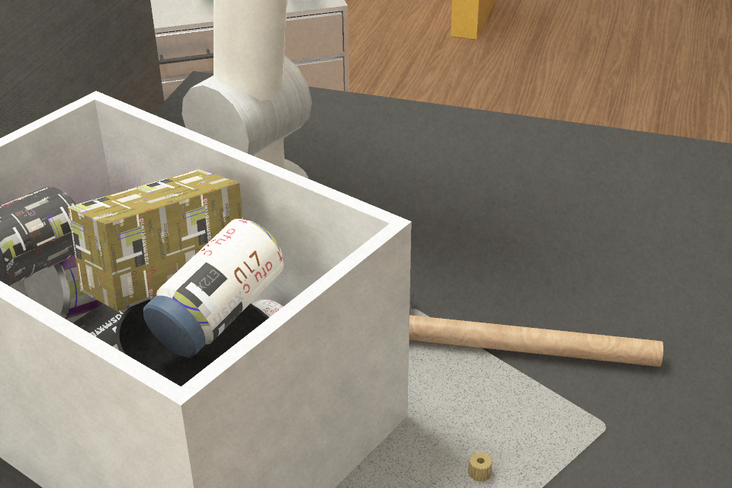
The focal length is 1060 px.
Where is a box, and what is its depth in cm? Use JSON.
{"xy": [148, 234], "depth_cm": 85.0}
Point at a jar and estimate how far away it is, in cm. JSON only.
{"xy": [213, 287], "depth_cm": 83.0}
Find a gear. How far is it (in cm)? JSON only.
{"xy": [479, 467], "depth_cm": 91.1}
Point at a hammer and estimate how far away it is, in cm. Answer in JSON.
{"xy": [535, 340], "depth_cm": 103.4}
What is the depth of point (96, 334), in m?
0.98
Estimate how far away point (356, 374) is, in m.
0.87
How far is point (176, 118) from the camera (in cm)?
144.7
